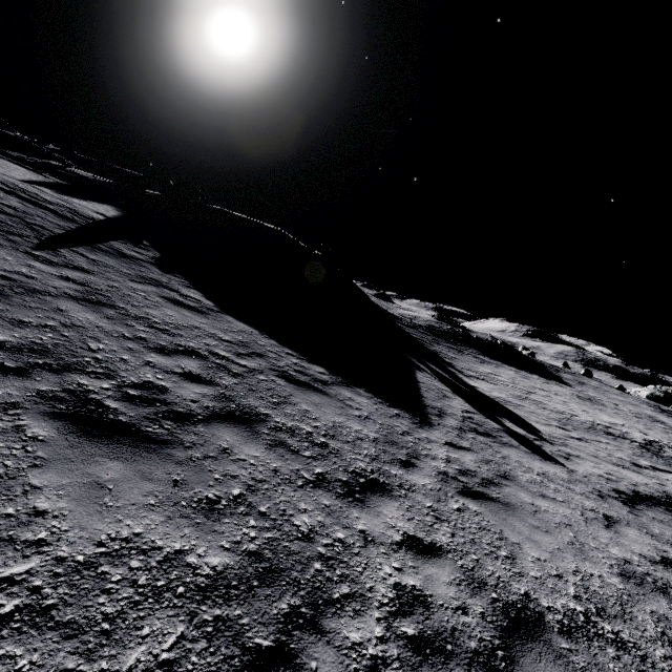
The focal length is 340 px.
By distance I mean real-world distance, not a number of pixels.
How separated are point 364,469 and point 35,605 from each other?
12.9ft

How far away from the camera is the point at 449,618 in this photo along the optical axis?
322cm

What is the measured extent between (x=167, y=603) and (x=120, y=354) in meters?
3.99

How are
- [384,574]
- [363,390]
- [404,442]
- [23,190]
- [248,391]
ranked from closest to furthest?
[384,574]
[248,391]
[404,442]
[363,390]
[23,190]

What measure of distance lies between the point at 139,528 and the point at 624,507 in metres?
10.3

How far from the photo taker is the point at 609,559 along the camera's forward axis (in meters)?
5.49

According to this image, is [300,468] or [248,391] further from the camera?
[248,391]

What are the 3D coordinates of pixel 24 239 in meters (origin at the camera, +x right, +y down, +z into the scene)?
(-7.71, -2.38, 8.32)

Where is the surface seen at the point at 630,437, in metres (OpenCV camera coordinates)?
(16.15, 5.56, 18.42)

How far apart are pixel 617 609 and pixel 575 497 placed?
365 cm

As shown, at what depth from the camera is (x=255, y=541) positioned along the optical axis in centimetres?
318

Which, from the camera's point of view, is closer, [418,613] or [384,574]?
[418,613]

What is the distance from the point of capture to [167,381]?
516 centimetres

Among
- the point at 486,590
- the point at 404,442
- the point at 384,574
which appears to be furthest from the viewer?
the point at 404,442

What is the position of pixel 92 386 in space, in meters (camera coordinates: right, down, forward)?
(-3.09, 0.65, 4.28)

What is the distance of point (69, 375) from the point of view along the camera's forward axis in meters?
4.29

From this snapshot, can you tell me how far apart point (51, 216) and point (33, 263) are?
626 centimetres

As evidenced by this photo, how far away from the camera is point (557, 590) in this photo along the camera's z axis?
13.9 feet

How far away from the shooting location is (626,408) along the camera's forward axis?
108 ft

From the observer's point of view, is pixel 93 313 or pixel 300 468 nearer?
pixel 300 468

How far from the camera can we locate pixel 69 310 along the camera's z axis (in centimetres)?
593

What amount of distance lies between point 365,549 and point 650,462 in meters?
16.8

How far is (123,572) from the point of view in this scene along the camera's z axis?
8.04ft
